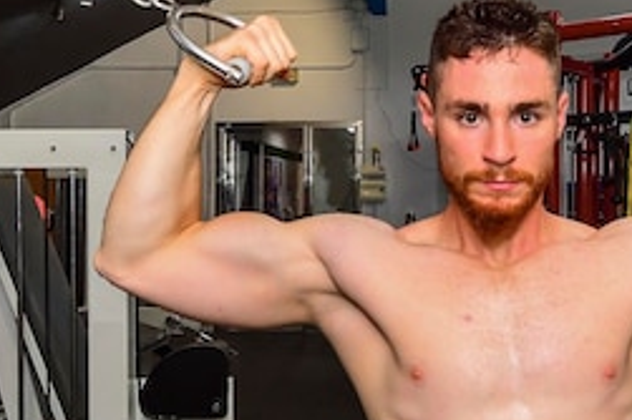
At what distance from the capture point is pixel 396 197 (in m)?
7.32

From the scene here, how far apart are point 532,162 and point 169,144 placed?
372 millimetres

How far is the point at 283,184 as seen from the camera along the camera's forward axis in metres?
7.50

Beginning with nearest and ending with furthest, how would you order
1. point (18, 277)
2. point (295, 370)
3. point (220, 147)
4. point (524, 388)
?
point (524, 388) → point (18, 277) → point (295, 370) → point (220, 147)

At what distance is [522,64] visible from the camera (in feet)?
3.29

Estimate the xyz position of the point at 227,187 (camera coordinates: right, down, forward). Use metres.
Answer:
(-0.63, -0.16, 7.22)

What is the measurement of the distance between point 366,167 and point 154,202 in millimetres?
6296

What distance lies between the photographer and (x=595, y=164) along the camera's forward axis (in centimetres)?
482

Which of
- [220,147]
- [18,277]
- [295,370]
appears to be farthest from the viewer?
[220,147]

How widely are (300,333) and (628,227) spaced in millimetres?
6572

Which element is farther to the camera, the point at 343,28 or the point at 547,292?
the point at 343,28

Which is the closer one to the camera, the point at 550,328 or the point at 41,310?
the point at 550,328

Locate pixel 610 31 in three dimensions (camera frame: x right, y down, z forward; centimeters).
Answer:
(96, -58, 318)

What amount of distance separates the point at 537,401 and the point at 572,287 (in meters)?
0.13

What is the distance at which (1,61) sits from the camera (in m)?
5.99

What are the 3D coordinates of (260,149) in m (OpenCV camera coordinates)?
(-0.41, -0.45, 7.51)

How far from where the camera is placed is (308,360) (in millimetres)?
6263

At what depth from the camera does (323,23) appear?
7375 mm

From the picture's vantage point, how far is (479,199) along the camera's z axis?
39.6 inches

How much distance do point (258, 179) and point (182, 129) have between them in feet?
21.2

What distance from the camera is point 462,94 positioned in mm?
1008

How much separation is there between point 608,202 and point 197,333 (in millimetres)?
2784

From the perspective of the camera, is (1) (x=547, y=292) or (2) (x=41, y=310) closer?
(1) (x=547, y=292)
